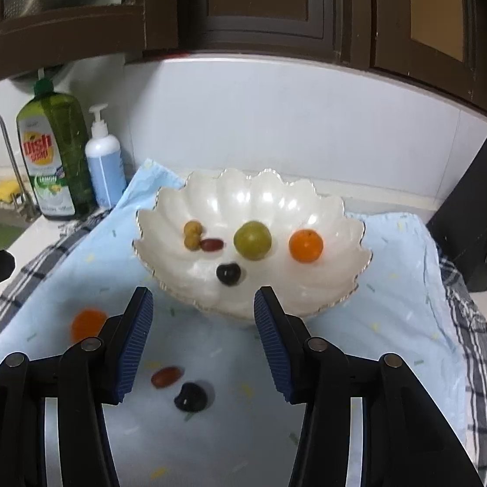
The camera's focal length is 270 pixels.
Operator: If you trim the photo inward from its right edge, which gets cut off first, the green bottle at (52, 135) or the dark cherry at (191, 399)?
A: the dark cherry
B: the green bottle
Robot: A
Operator: A laser rangefinder at the camera fires one pulse that strikes both the green bottle at (52, 135) and the dark cherry at (191, 399). Does the reflection off the green bottle at (52, 135) come back later?
A: no
B: yes
Robot: B
Operator: After rotating the image a quarter turn to the left, would the smooth green fruit at (251, 240) sit above or below the green bottle at (52, 135)?
A: below
B: above
Robot: B
Operator: Moving straight from the camera at a steady speed, which of the green bottle at (52, 135) or the dark cherry at (191, 399) would be reached later?
A: the green bottle
B: the dark cherry
Robot: A
Operator: If the camera can't move and both are equally far away, which of the green bottle at (52, 135) or the dark cherry at (191, 399) would need a more wide-angle setting to fill the picture?
A: the green bottle
B: the dark cherry
Robot: A
